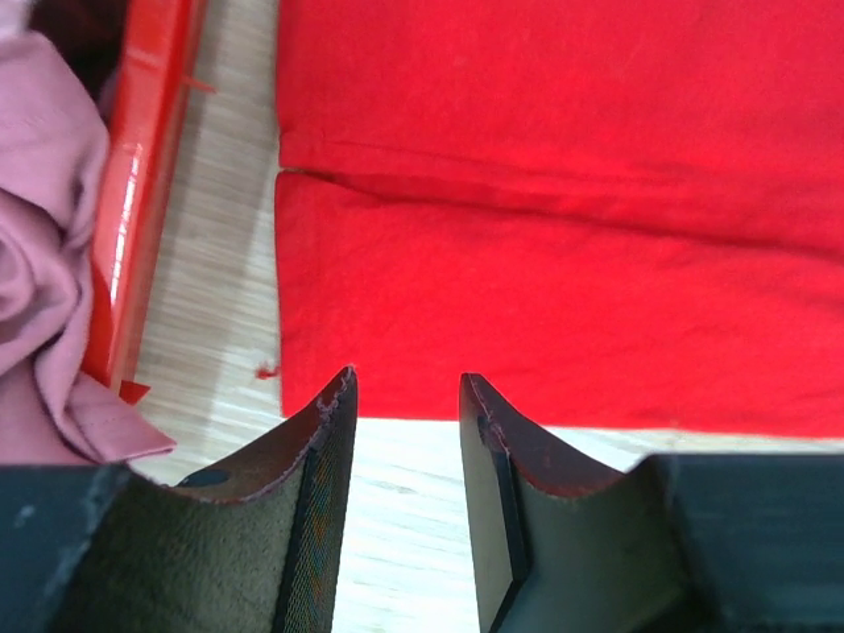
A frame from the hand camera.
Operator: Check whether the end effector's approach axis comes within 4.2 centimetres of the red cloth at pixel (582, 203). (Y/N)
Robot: N
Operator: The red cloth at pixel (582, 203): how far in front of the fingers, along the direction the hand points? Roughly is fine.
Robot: Still 12 centimetres.
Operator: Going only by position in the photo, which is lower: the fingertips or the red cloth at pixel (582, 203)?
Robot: In the photo, the fingertips appear lower than the red cloth at pixel (582, 203).
